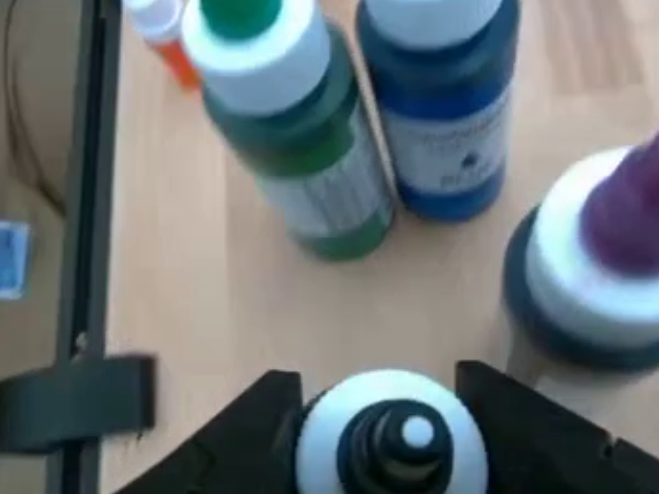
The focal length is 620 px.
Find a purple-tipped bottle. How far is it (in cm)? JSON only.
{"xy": [625, 247], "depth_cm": 8.3}
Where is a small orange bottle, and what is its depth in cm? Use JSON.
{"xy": [152, 4], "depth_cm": 20.0}
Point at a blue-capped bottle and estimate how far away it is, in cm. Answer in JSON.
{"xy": [437, 20], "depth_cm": 11.6}
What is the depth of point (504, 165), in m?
0.179
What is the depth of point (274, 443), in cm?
7.5
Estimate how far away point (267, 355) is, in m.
0.196
